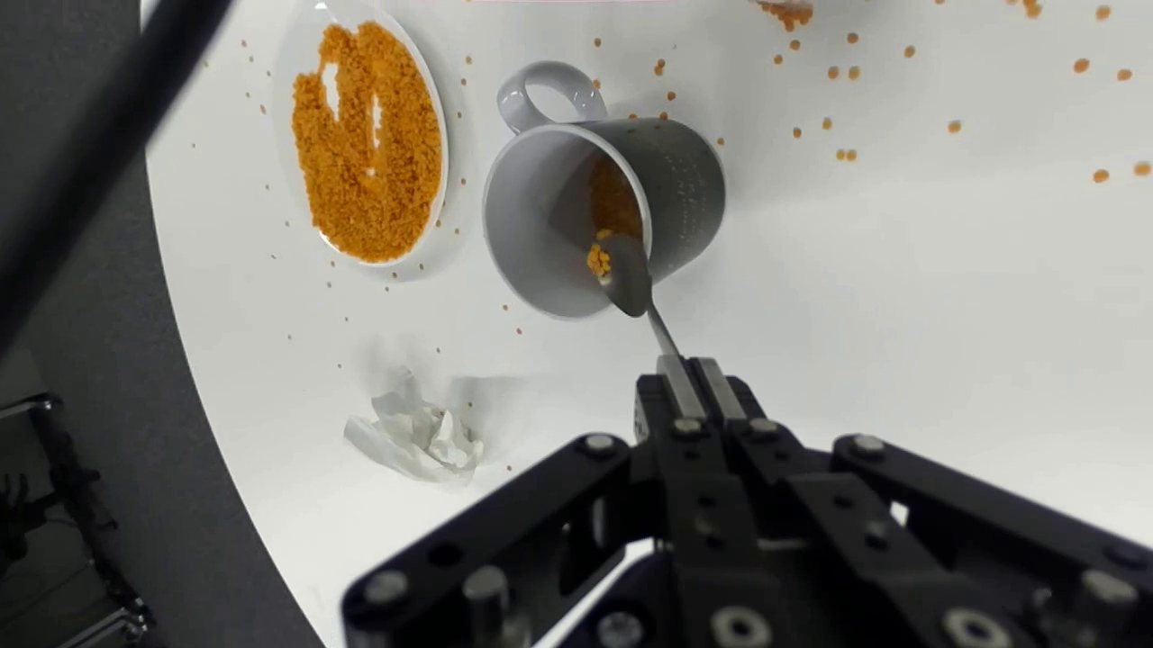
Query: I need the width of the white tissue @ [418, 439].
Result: Around 0.064 m across.
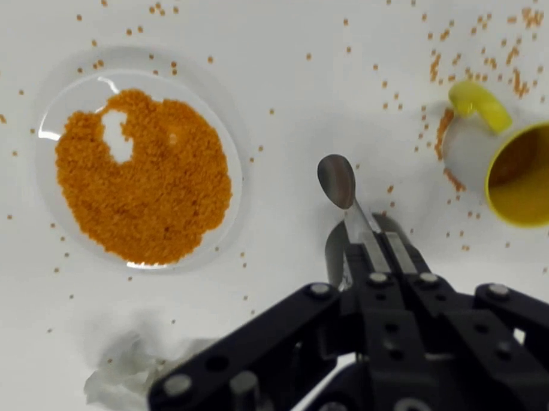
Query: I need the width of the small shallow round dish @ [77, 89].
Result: Around 0.185 m across.
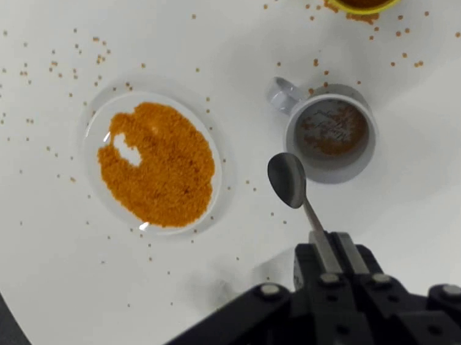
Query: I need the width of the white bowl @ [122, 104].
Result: Around 0.189 m across.
